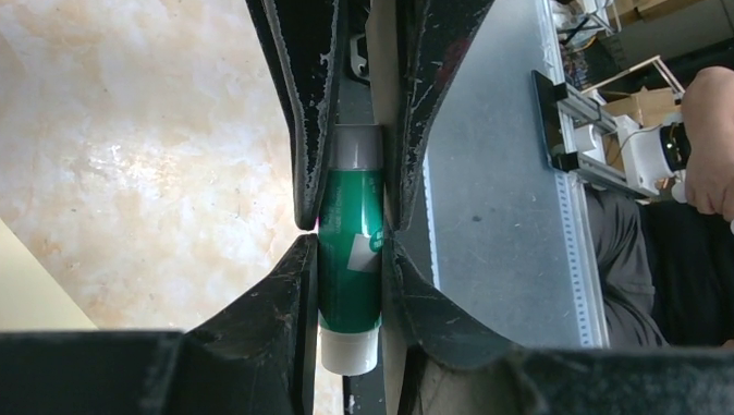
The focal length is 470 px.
Could you estimate how far the green glue stick at pixel x=350, y=245 is from the camera?
[a] 132 mm
[b] 75 mm
Answer: [a]
Could you estimate how far the spot at x=732, y=49 is from the camera?
[a] 6132 mm
[b] 4076 mm
Answer: [b]
Could you estimate how far the spot at x=35, y=32 is from the camera?
[a] 505 mm
[b] 249 mm
[c] 355 mm
[d] 175 mm
Answer: [b]
Could you estimate how far the spot at x=682, y=2 is from the camera?
[a] 3598 mm
[b] 2215 mm
Answer: [a]
Could you estimate how far the spot at x=126, y=302 is from the camera?
[a] 262 mm
[b] 873 mm
[c] 1596 mm
[d] 478 mm
Answer: [a]
